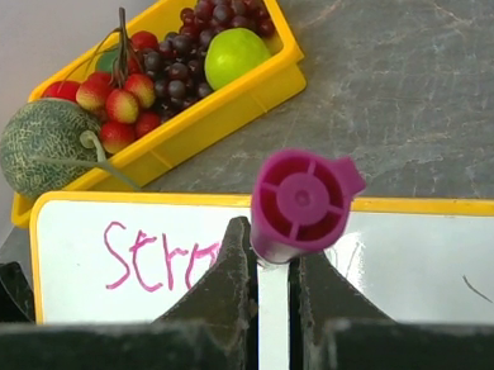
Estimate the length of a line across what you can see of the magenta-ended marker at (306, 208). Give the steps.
Physical span ≈ 1.5 cm
Opposite edges: (252, 199), (348, 216)
Apparent span = √((348 − 252)² + (216 − 199)²) = 97 px
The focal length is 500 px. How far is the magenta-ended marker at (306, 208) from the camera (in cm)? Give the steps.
Depth = focal length × physical span / apparent span = 500 × 1.5 / 97 = 7.7 cm
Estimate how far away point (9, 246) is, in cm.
64.4
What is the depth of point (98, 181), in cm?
52.3
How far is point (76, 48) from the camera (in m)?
0.767
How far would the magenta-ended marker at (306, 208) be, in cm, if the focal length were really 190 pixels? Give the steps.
Depth = focal length × physical span / apparent span = 190 × 1.5 / 97 = 2.9 cm
